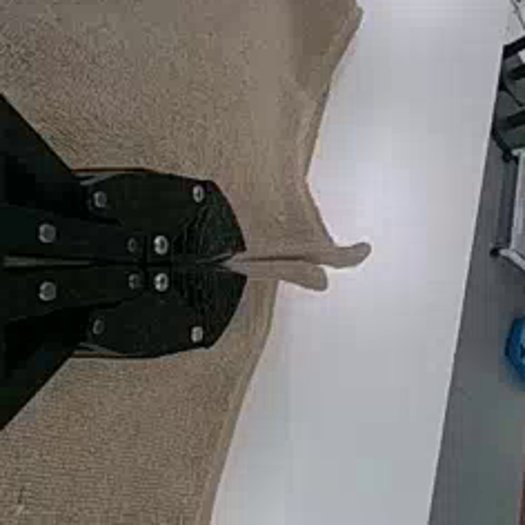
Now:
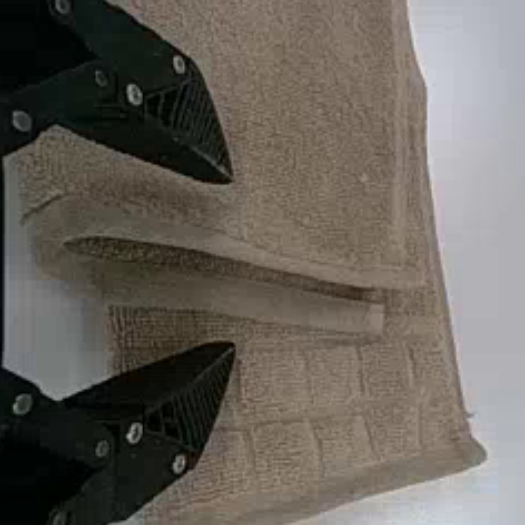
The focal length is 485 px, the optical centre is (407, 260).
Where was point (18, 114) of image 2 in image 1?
on the gripper
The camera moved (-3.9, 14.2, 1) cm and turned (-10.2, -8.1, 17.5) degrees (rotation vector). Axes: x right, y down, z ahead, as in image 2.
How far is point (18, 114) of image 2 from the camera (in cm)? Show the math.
Match in image 1: it moves with the camera, so can't triangulate
Depth ≈ 10.3 cm
